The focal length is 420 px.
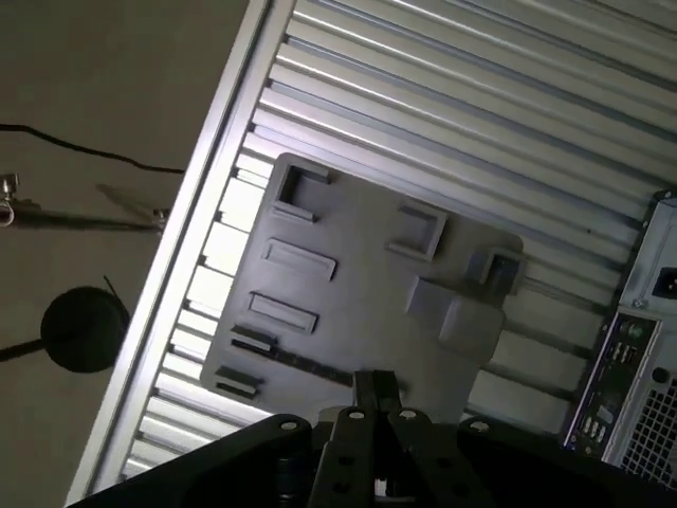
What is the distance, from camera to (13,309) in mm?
1141

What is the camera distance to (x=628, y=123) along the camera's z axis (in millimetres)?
348

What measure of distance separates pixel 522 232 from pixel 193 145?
3.282ft

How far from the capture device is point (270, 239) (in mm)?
332

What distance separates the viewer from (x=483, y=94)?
1.140ft

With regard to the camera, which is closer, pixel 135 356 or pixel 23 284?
pixel 135 356

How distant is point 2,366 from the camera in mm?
1155

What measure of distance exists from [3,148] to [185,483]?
1.414 m

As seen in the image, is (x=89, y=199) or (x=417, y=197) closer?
(x=417, y=197)

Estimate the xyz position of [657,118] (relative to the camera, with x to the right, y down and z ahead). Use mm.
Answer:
(268, -118, 348)

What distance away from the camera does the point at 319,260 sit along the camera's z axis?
334mm

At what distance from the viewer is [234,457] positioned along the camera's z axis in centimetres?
9.4

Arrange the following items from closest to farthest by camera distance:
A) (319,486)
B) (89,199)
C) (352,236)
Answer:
(319,486) → (352,236) → (89,199)

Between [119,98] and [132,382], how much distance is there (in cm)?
102.9

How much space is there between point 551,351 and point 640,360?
66mm

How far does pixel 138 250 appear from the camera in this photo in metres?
1.141

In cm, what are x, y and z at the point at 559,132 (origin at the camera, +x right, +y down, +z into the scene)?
(18.5, -10.6, 34.8)
